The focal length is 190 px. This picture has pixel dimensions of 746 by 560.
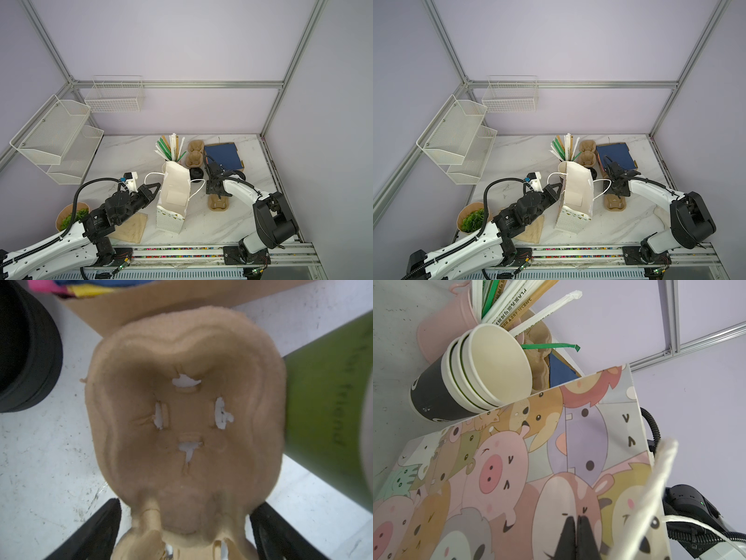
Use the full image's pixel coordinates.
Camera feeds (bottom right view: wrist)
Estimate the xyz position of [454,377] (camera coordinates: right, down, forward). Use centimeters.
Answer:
(-10.3, -4.0, 20.1)

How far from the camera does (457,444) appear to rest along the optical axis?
0.195 meters

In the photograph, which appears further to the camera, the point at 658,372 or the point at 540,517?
the point at 658,372

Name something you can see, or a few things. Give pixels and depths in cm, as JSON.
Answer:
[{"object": "paper-wrapped straws", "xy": [515, 296], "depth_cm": 27.9}]

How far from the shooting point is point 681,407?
701 millimetres

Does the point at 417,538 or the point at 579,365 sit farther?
the point at 579,365

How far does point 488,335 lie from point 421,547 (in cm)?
19.4

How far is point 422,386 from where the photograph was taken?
0.240 metres

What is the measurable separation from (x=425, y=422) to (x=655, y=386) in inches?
30.89

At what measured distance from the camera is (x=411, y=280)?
30.6 centimetres

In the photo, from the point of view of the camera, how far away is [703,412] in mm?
654

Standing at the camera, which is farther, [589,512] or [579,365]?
[579,365]

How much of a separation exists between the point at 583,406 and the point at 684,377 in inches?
30.68

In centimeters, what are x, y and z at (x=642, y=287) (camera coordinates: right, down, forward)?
(25.2, -37.2, 54.8)

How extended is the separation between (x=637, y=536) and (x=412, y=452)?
10.06 inches

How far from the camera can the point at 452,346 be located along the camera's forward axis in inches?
8.23

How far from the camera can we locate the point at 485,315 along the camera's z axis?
0.281 metres

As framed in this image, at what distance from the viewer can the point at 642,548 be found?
0.077 metres
